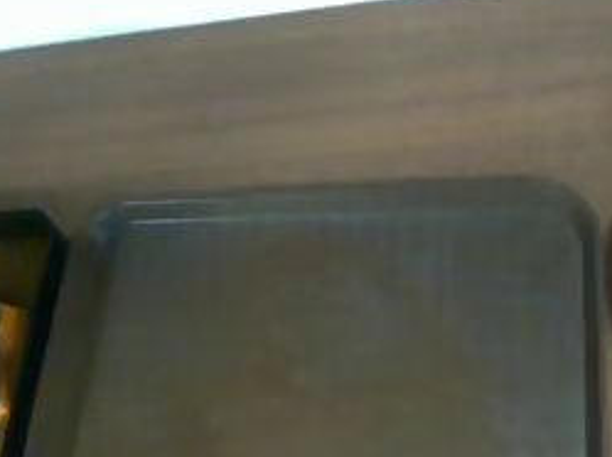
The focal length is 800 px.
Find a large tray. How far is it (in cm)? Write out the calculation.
Pixel: (330, 401)
Endpoints: (84, 400), (598, 400)
Apparent size = 598 − 84 = 514 px
Physical size ≈ 37.6 cm
Distance from the camera = focal length × physical size ÷ apparent size = 800 × 37.6 ÷ 514 = 58.5 cm
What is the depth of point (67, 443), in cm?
59.0
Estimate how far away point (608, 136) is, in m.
0.602
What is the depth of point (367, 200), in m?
0.616
